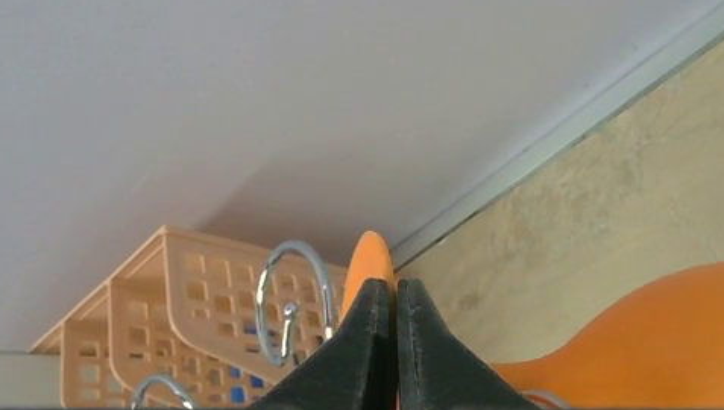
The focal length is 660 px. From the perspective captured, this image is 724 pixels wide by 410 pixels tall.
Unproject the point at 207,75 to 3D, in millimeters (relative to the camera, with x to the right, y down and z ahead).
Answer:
(-96, -81, 423)

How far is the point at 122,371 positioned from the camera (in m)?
0.470

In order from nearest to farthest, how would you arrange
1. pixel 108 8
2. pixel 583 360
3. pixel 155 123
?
pixel 583 360 < pixel 108 8 < pixel 155 123

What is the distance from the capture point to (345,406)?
78 millimetres

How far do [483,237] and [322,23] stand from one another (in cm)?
27.3

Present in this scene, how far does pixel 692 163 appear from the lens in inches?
18.83

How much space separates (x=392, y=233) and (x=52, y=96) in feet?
1.127

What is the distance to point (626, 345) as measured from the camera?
0.171 meters

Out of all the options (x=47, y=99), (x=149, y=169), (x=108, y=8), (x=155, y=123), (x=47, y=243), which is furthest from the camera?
(x=47, y=243)

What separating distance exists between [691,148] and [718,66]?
6.5cm

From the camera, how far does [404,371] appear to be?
94 millimetres

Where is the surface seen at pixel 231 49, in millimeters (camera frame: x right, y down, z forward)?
(-79, -95, 410)

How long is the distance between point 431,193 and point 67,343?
1.098ft

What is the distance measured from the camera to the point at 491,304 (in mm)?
576

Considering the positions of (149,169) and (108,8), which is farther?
(149,169)

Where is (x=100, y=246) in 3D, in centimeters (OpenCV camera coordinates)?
(-20.8, 3.4, 53.9)

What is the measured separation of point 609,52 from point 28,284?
0.514 m

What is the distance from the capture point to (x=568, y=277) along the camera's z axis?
0.529 meters

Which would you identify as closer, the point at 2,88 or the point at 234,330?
the point at 2,88

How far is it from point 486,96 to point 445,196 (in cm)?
13.3

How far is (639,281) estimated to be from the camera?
1.590ft

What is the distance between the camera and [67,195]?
482 millimetres

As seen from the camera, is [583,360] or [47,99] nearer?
[583,360]
